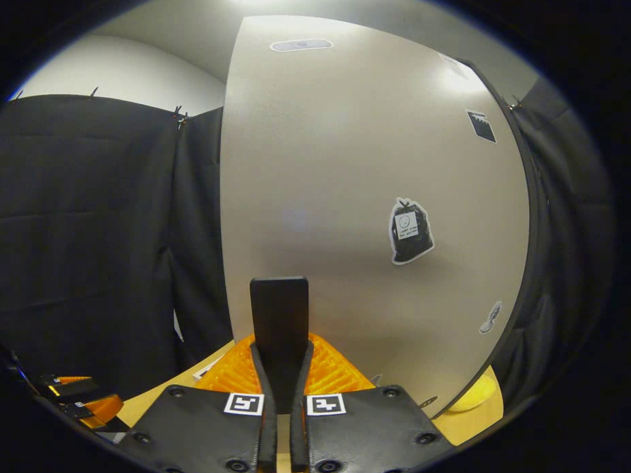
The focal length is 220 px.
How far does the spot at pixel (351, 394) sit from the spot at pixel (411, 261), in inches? My estimate is 4.2 in.
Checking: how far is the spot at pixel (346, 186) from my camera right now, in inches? Estimated at 5.6 in.
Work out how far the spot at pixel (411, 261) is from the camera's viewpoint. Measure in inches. Close to 5.6 in.
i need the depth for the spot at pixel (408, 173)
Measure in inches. 5.5 in, roughly.
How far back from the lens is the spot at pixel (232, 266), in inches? 5.7 in.
